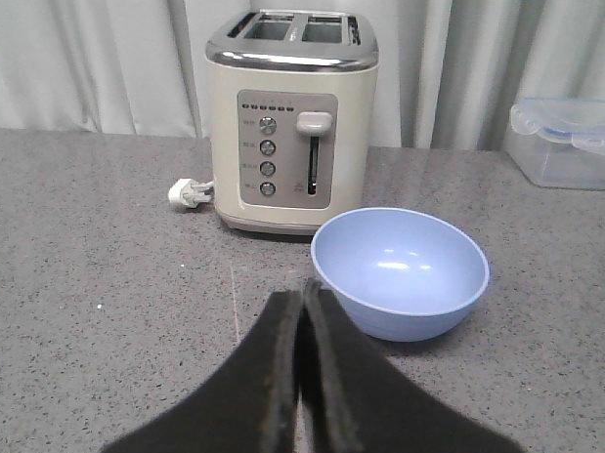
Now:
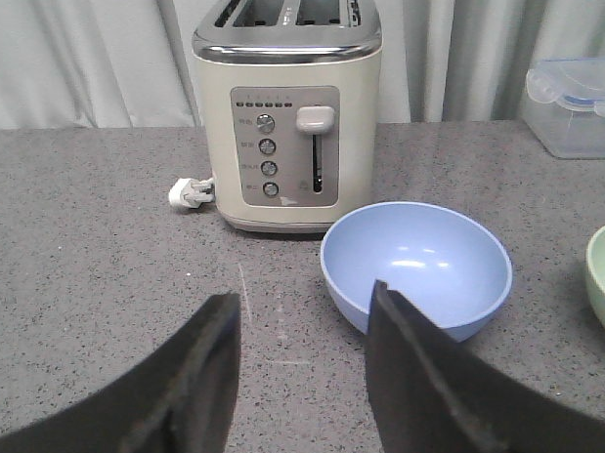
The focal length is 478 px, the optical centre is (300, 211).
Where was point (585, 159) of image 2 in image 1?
[563, 189]
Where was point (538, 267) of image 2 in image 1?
[514, 279]
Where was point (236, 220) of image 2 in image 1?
[232, 218]
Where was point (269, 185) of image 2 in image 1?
[266, 184]
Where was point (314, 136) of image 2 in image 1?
[312, 139]
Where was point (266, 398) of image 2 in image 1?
hidden
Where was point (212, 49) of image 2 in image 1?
[224, 54]
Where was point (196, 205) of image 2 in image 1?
[194, 205]
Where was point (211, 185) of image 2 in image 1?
[210, 187]
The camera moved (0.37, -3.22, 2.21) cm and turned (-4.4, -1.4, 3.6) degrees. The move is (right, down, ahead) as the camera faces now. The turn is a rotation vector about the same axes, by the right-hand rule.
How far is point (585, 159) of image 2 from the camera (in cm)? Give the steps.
Match in image 1: (563, 189)
Lens distortion: small
Corrected for the turn = (563, 189) rotated by (4.4, 1.4, -3.6) degrees = (577, 134)
Disparity in y = 134 - 159 = -25 px
Pixels from centre = 134 - 211 = -77 px
Depth = (focal length * move down - pixels from centre * move ahead) / disparity = (478 * (-3.22) - (-77) * 2.21) / (-25) = (-1539.16 - (-170.17)) / (-25) = -1368.99 / (-25) = 54.8 cm
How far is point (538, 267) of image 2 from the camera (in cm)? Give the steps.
Match in image 1: (514, 279)
Lens distortion: small
Corrected for the turn = (514, 279) rotated by (4.4, 1.4, -3.6) degrees = (529, 229)
Disparity in y = 229 - 267 = -38 px
Pixels from centre = 229 - 211 = 18 px
Depth = (focal length * move down - pixels from centre * move ahead) / disparity = (478 * (-3.22) - 18 * 2.21) / (-38) = (-1539.16 - 39.78) / (-38) = -1578.94 / (-38) = 41.6 cm
